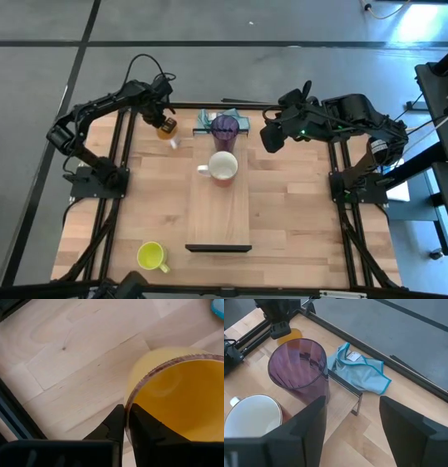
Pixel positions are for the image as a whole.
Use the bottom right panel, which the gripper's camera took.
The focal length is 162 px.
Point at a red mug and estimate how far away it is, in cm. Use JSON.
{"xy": [252, 422], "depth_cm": 24.8}
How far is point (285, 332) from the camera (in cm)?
43.7
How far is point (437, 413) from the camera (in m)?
0.49
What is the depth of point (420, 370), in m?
1.50
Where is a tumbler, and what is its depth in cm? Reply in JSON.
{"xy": [299, 367], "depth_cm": 32.0}
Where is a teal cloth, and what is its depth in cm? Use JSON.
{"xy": [364, 373], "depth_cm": 54.2}
